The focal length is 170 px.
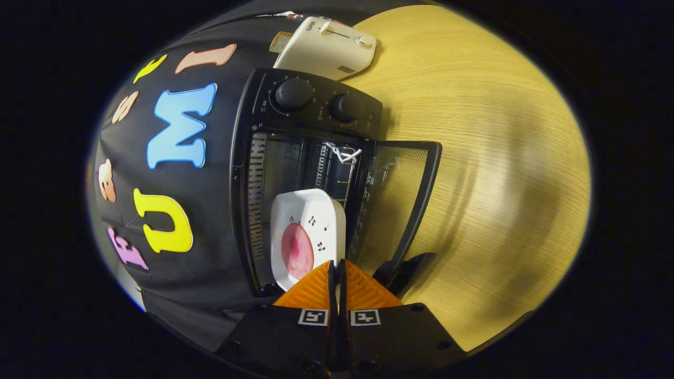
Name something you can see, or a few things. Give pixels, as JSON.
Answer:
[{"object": "short white cord", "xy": [342, 155]}, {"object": "wire rack", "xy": [337, 179]}]

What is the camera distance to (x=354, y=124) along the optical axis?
0.18m

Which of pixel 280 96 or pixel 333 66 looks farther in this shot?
pixel 333 66

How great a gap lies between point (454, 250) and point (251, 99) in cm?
26.3

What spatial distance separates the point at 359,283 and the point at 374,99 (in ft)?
0.75

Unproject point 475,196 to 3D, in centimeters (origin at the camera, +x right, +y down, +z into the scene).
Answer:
(13.1, 0.5, 12.7)

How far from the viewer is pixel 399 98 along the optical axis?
19.3cm

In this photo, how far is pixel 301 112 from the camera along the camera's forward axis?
14.6 cm

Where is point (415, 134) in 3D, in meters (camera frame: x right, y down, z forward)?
(0.090, -0.081, 0.183)

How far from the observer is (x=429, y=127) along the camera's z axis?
166mm

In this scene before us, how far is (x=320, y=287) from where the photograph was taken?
96 millimetres

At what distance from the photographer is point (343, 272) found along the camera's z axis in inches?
4.34

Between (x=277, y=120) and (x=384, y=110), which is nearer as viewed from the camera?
(x=277, y=120)

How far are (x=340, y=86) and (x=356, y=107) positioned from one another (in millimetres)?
36

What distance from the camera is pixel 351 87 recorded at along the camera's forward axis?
0.16 meters

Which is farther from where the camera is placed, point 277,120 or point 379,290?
point 277,120

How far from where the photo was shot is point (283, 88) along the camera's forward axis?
0.12 m

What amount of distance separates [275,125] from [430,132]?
0.553ft
